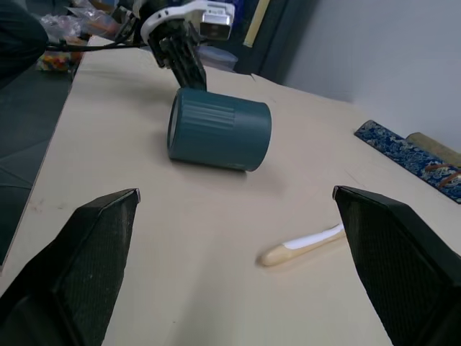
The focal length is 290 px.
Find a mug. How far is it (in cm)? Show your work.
Pixel: (219, 129)
Edges: (213, 167), (225, 95)
Size in the image = √((225 − 213)² + (167 − 95)²) = 73 px
Physical size ≈ 7.6 cm
Distance = focal length × physical size ÷ size in the image = 290 × 7.6 ÷ 73 = 30.2 cm
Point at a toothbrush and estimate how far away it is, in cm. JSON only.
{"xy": [302, 244], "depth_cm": 24.7}
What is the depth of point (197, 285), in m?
0.195
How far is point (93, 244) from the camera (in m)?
0.066
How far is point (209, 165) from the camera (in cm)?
32.5
